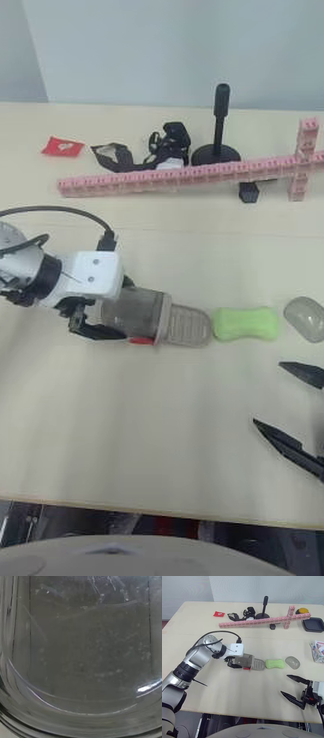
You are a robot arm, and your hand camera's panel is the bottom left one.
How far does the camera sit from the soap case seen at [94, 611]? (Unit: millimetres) Around 81 millimetres.
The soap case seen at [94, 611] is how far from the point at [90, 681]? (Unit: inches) Around 0.7 inches.
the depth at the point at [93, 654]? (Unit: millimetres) Around 80 millimetres.
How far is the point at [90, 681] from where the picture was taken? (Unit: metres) Around 0.079 metres.
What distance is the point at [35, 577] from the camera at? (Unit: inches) Around 3.3 inches.
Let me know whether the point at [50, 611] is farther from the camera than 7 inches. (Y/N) N.
